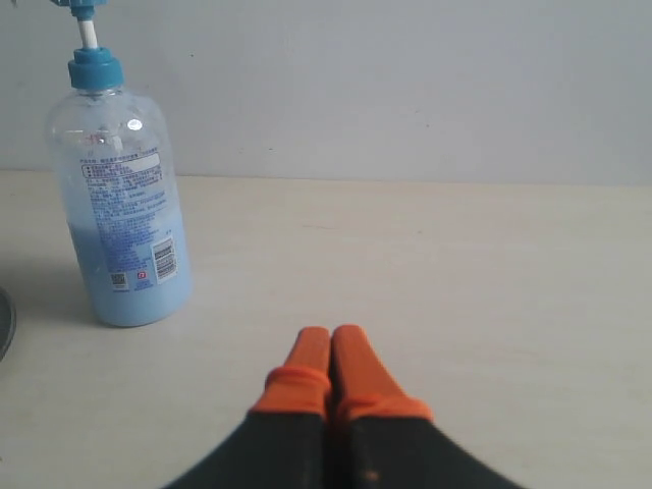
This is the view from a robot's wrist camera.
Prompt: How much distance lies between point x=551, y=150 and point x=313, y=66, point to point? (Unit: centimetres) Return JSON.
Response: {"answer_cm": 33}

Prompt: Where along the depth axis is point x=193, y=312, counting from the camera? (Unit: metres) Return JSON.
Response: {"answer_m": 0.44}

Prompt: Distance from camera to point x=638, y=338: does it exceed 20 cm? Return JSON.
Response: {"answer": true}

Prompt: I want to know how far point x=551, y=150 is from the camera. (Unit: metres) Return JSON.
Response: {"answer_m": 0.66}

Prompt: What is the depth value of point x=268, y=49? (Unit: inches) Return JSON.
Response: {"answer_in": 25}

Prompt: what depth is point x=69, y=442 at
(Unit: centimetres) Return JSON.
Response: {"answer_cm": 33}

